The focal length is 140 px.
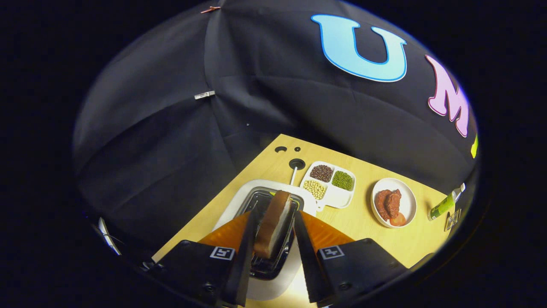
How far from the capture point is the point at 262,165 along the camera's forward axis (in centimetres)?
49.6

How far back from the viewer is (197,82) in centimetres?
47.6

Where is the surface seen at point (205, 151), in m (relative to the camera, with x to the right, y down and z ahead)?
(-0.366, -0.049, 0.650)

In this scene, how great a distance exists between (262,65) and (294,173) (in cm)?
50.1

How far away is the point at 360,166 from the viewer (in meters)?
0.463

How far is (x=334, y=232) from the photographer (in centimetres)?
9.4

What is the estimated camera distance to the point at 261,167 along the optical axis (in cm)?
48.8

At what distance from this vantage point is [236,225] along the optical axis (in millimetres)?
111

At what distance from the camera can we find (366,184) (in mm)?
396

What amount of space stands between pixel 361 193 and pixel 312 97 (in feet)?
1.379

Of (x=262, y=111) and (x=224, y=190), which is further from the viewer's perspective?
(x=262, y=111)

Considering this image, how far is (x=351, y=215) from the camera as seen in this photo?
1.056 feet

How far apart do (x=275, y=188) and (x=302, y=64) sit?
47.5 centimetres

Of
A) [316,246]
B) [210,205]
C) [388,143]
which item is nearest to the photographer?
[316,246]

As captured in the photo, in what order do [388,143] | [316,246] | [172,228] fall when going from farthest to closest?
[172,228] → [388,143] → [316,246]

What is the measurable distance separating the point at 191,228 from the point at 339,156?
1.920 ft

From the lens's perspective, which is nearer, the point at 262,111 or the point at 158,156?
the point at 158,156

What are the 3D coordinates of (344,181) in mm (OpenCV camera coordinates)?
(214, 78, 404)

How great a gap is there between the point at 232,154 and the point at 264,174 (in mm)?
431

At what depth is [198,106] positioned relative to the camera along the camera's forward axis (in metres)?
0.553

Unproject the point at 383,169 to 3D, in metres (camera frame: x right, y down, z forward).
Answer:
(0.428, 0.042, 0.448)

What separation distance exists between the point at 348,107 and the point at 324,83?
12.9 cm

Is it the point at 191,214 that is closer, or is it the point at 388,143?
the point at 388,143
